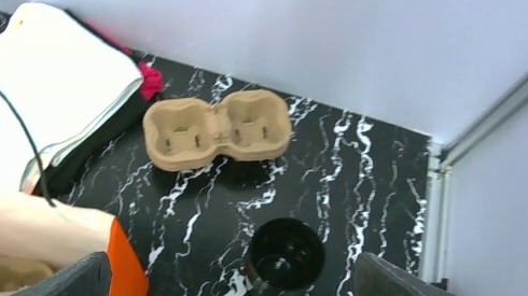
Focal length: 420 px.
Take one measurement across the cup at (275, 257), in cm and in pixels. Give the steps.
Physical size ≈ 9.6 cm
Edges: (245, 266), (322, 244)
Apparent size = sqrt((322 - 245)^2 + (266 - 244)^2) = 80 px
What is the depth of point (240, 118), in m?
0.666
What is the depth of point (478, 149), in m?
0.668
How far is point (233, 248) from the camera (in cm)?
62.1
